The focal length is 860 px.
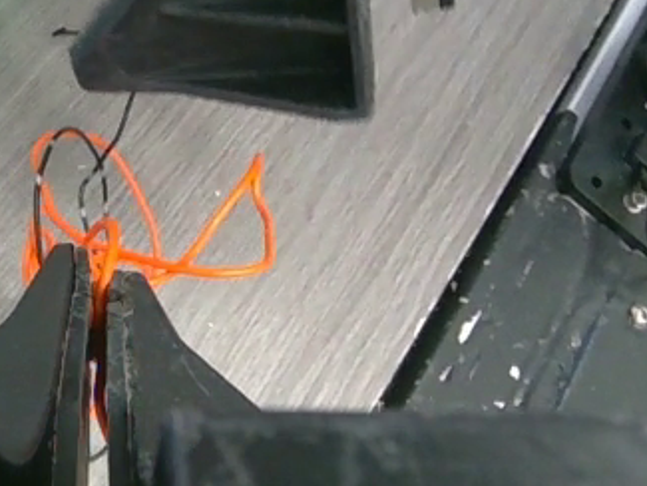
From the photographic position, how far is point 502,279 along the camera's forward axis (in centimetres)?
42.5

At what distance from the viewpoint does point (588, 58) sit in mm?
488

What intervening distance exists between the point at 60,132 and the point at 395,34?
0.176 meters

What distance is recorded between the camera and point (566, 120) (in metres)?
0.464

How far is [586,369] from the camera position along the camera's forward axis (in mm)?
430

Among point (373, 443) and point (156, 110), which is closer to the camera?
point (373, 443)

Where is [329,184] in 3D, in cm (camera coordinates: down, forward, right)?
(-2.7, 39.5, 0.1)

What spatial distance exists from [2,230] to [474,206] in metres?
0.220

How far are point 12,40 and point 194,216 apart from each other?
0.350 ft

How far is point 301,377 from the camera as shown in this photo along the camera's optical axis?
368 millimetres

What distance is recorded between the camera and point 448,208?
1.382 feet

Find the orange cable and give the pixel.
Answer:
[152,230]

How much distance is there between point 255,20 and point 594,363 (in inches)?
11.41

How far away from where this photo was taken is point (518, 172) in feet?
1.486

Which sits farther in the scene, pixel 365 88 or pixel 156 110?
pixel 156 110

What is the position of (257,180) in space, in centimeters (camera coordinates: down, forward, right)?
(-2.7, 37.9, -2.9)

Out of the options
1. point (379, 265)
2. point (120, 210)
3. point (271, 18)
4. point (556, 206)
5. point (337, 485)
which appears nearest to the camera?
point (337, 485)

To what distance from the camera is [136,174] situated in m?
0.353
